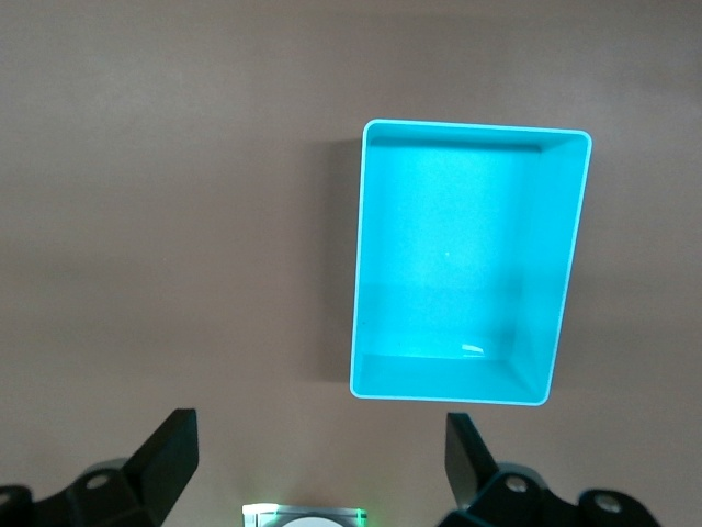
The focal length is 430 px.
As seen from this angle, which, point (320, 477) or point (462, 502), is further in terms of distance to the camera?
point (320, 477)

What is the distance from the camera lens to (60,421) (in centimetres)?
64.3

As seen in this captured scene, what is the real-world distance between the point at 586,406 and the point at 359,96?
0.553m

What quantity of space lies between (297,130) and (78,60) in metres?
0.288

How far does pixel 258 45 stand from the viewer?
52.6 centimetres

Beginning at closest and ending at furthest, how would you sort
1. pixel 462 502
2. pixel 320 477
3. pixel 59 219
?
pixel 462 502
pixel 59 219
pixel 320 477

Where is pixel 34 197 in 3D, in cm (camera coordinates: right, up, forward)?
(-43.2, 9.2, 56.9)

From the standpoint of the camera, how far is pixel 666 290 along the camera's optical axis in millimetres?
590

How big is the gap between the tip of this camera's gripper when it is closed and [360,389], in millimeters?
373

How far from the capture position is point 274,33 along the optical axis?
0.523 meters

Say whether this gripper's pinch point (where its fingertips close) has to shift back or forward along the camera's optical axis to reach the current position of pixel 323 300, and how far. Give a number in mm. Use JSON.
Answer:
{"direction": "forward", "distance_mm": 434}

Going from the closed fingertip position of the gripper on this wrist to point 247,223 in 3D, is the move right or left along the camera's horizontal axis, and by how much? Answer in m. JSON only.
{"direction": "left", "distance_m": 0.133}

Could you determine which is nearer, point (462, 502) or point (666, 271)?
point (462, 502)

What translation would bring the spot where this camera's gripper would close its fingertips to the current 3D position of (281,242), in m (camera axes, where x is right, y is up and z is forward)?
(-0.088, 0.092, 0.416)

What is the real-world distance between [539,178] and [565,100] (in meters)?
0.102

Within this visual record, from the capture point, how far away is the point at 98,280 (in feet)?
1.948

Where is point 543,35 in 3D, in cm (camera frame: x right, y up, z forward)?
(23.5, 28.5, 52.1)

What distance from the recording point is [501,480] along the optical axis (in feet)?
0.351

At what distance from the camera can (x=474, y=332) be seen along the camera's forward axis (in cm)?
60.4

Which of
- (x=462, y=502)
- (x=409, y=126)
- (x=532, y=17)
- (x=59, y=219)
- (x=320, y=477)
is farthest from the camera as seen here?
(x=320, y=477)

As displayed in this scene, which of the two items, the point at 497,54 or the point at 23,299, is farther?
the point at 23,299

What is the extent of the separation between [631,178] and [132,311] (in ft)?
2.330

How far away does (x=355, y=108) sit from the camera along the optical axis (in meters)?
0.542

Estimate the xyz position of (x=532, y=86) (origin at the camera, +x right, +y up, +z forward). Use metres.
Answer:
(0.227, 0.227, 0.534)

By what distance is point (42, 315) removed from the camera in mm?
606

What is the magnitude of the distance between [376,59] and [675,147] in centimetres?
40.5

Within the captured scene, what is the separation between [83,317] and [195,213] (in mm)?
230
